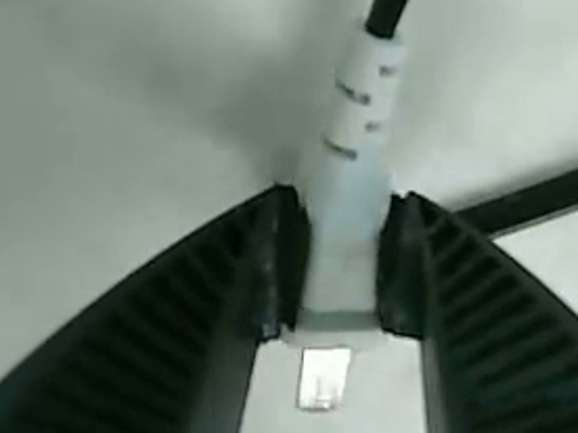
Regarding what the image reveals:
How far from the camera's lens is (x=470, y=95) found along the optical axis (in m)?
0.13

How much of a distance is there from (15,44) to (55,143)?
0.053 feet

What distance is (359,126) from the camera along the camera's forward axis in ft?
0.39

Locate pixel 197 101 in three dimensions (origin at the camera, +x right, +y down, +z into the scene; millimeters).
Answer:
(-13, -16, 131)

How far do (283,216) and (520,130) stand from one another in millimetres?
35

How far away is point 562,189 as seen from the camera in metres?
0.14

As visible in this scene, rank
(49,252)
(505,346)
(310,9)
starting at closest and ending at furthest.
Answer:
(505,346) → (310,9) → (49,252)

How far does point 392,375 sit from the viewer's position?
16.2 centimetres

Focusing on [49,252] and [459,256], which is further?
[49,252]

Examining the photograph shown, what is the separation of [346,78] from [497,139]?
27 millimetres

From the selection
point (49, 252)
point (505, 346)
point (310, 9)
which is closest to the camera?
point (505, 346)

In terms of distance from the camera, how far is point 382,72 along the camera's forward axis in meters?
0.12

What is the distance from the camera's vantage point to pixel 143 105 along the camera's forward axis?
132 mm

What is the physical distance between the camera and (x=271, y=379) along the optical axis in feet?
0.54

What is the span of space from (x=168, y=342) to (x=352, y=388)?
67mm

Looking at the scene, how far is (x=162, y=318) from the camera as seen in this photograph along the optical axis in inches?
4.23

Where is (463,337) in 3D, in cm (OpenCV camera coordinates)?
(1.9, 1.3, 10.3)

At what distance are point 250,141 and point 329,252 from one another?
20 millimetres

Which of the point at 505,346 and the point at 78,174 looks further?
the point at 78,174

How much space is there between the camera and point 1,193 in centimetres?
14.4

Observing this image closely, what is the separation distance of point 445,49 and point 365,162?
1.9 cm

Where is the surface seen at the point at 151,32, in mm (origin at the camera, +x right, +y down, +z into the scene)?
(-18, -24, 125)

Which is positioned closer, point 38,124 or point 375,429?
point 38,124
